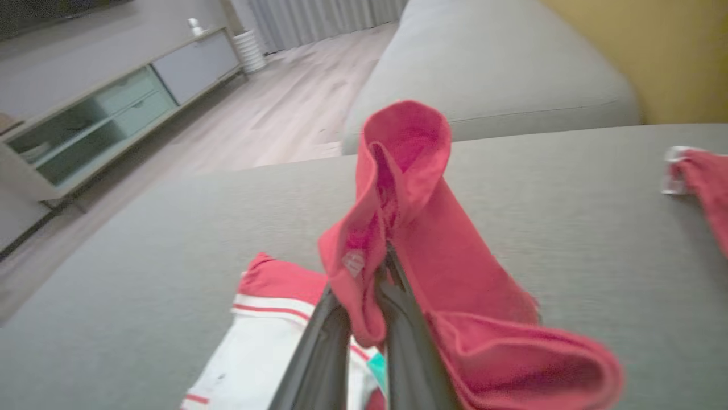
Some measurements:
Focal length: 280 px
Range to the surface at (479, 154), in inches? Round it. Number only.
14
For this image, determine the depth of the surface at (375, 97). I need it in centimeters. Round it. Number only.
64
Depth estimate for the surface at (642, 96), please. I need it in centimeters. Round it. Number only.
48
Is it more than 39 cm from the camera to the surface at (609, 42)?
Yes
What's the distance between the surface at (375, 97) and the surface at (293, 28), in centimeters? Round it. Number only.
360
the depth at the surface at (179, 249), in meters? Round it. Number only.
0.37
